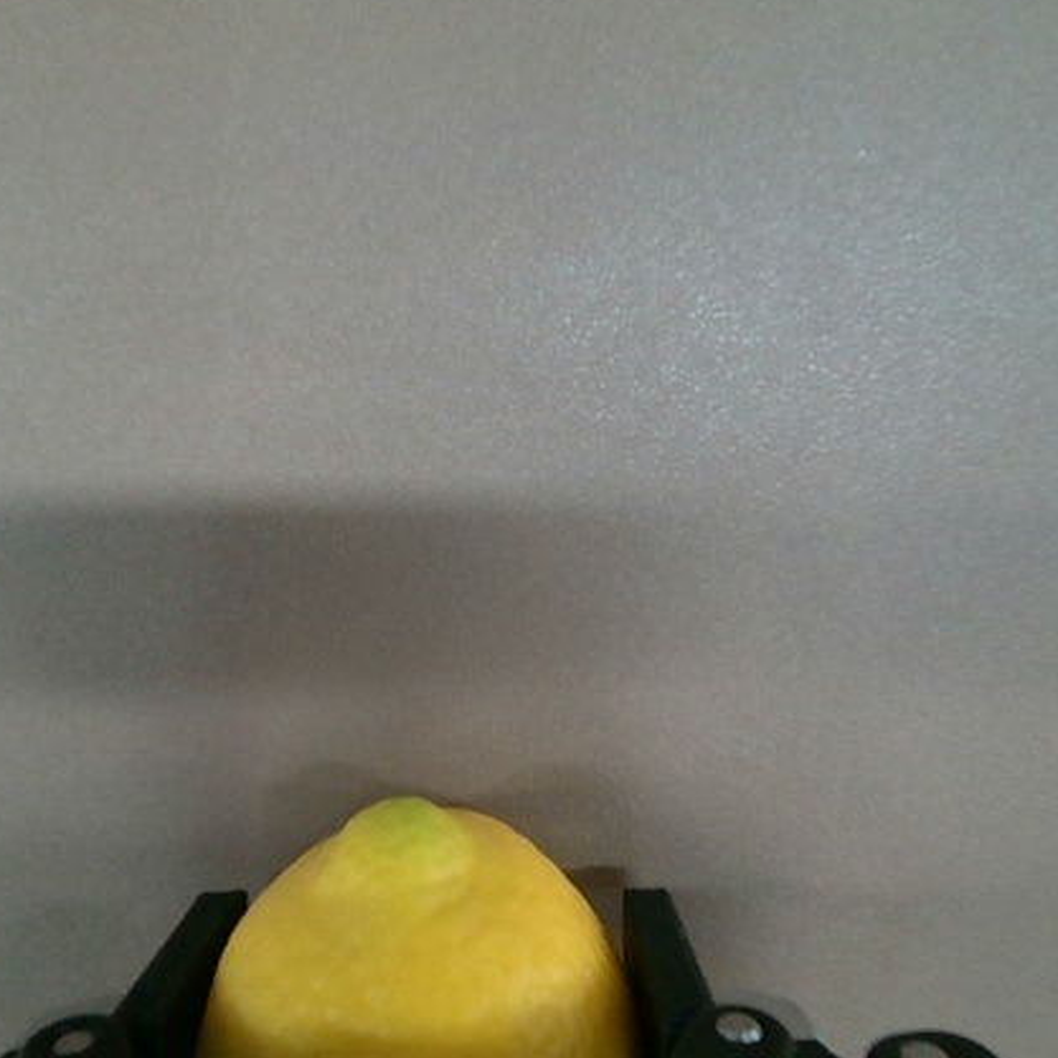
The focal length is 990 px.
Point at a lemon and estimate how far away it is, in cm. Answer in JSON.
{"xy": [422, 1013], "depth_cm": 11.6}
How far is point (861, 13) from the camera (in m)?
0.146
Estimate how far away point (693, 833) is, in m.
0.162
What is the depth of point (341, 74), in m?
0.148
